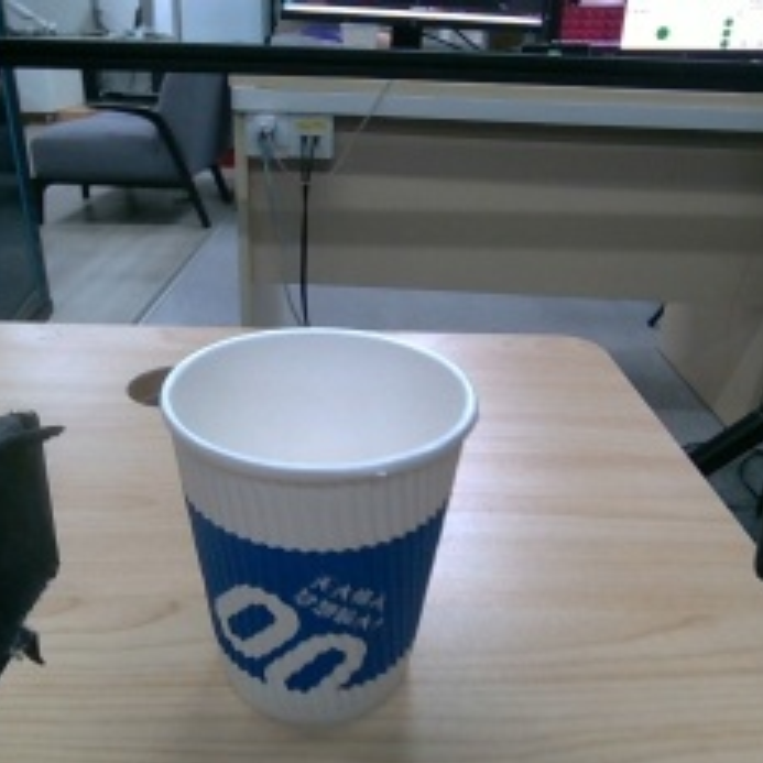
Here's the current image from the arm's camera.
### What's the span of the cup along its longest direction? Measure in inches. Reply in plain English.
The true length of the cup, not its pixel size, is 4.3 in.

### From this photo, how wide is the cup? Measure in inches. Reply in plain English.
The cup measures 2.6 in across.

